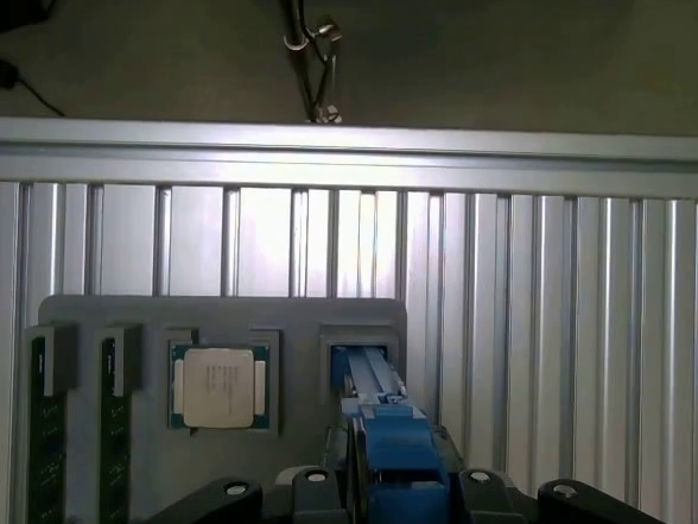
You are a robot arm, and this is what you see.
quick q: the grey tray at pixel (90, 313) under 200mm from the cam?
Answer:
No.
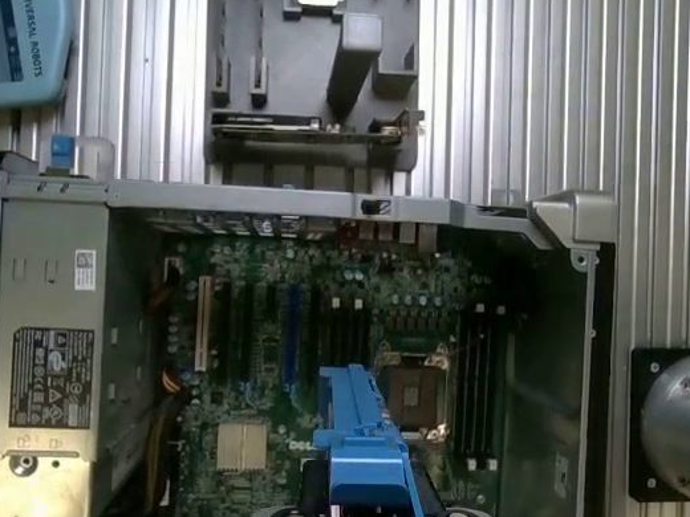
quick q: the motherboard at pixel (296, 374) under 400mm from the cam?
Answer:
No.
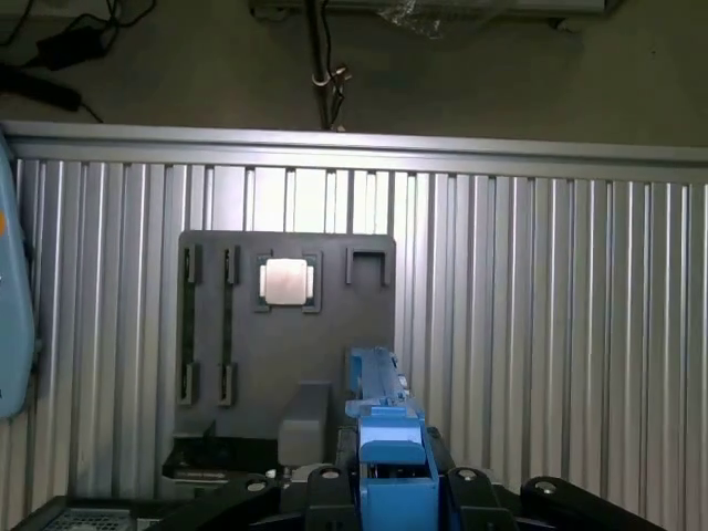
quick q: the disk at pixel (387, 436) under 200mm from the cam?
Answer:
Yes.
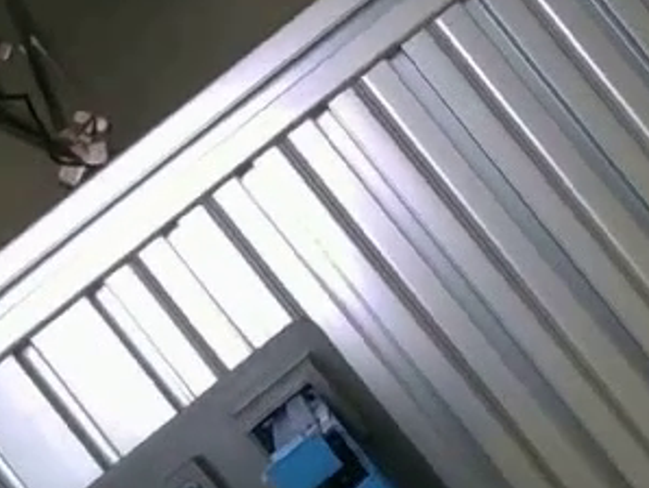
quick q: the surface at (377, 284) under 200mm from the cam?
Answer:
No.
